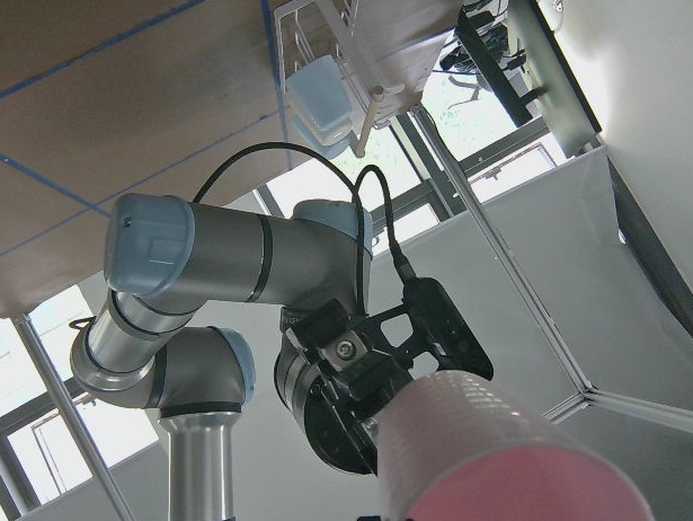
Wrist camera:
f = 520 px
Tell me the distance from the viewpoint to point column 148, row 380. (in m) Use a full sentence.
Point column 148, row 380 lies at roughly 0.639 m from the camera.
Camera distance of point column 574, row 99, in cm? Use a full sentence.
The camera is separated from point column 574, row 99 by 93.6 cm.
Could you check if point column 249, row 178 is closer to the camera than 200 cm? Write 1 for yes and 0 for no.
1
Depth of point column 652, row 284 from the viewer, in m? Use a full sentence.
The range from the camera to point column 652, row 284 is 2.816 m.
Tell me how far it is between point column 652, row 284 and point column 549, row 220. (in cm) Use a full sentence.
The direct distance between point column 652, row 284 and point column 549, row 220 works out to 66.5 cm.
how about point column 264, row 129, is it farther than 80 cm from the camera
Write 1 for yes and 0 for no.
1
